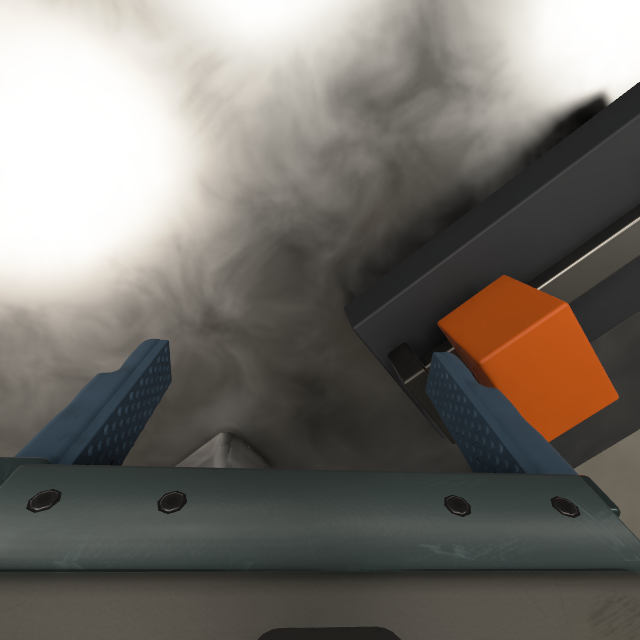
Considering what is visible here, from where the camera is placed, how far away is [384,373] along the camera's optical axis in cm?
33.7

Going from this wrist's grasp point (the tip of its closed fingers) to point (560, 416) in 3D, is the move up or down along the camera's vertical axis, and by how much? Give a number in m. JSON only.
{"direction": "down", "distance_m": 0.031}

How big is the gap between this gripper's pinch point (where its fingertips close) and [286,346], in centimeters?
15.9

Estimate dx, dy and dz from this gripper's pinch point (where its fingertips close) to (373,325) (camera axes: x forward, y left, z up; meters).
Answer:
(0.086, -0.043, 0.016)

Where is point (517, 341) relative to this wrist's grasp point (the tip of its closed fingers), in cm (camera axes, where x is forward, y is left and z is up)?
(1.9, -10.2, 1.0)

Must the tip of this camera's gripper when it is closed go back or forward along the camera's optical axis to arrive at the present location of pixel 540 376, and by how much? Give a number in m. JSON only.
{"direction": "forward", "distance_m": 0.027}

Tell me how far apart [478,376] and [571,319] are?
0.209 ft

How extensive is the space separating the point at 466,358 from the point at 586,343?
5.8 centimetres

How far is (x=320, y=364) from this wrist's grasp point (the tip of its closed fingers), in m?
0.167

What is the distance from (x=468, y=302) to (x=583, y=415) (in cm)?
8.4

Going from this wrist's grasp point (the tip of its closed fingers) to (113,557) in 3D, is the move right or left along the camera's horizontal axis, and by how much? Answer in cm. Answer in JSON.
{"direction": "left", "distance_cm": 2.3}

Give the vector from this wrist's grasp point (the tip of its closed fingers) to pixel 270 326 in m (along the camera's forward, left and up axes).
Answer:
(0.150, 0.034, 0.015)

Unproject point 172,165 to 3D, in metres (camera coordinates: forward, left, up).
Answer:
(0.264, 0.104, 0.108)

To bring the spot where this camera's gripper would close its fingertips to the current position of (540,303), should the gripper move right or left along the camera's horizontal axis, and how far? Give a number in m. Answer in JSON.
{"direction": "right", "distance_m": 0.117}

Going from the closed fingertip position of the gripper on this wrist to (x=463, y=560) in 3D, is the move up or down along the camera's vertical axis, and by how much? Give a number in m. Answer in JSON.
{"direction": "down", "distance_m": 0.017}

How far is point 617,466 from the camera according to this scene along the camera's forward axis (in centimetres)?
146.7

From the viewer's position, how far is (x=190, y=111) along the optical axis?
253mm

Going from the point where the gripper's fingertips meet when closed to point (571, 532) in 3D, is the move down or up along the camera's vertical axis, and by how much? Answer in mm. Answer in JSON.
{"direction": "down", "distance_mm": 17}

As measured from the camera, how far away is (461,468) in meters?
0.384

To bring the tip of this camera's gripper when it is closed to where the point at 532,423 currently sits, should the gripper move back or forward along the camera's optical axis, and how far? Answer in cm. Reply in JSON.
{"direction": "forward", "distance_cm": 3.7}
